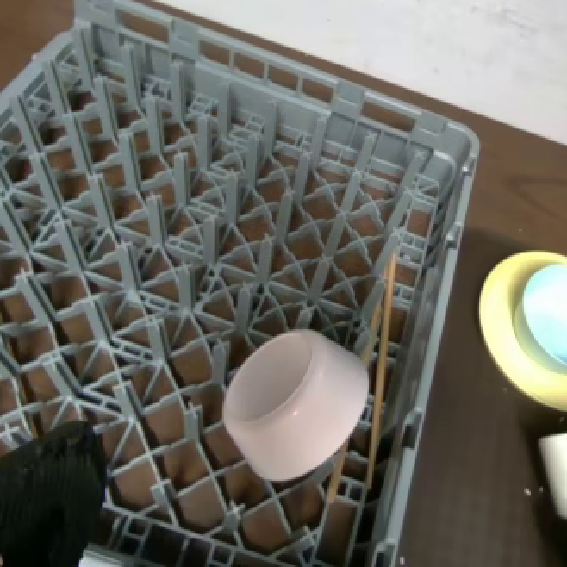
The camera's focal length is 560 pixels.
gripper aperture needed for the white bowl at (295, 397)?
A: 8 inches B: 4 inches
B
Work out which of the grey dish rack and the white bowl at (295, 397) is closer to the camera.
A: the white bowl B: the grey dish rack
A
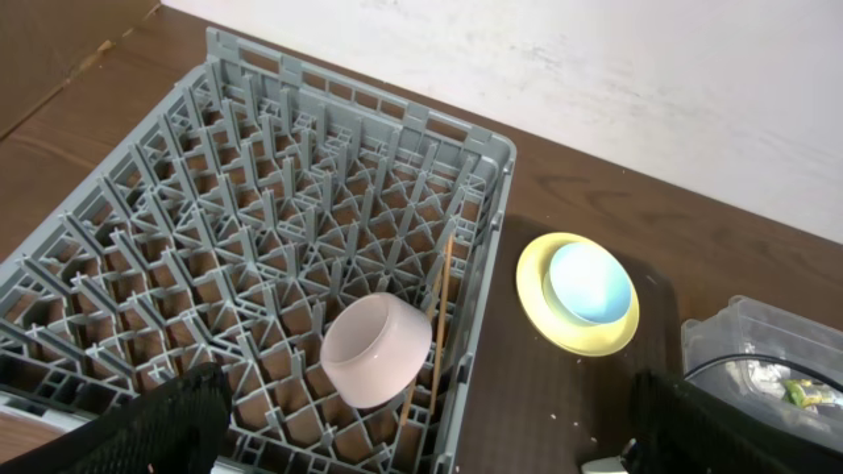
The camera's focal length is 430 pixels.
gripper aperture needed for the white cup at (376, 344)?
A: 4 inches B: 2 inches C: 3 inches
A
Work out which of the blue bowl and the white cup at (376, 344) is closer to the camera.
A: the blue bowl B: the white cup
B
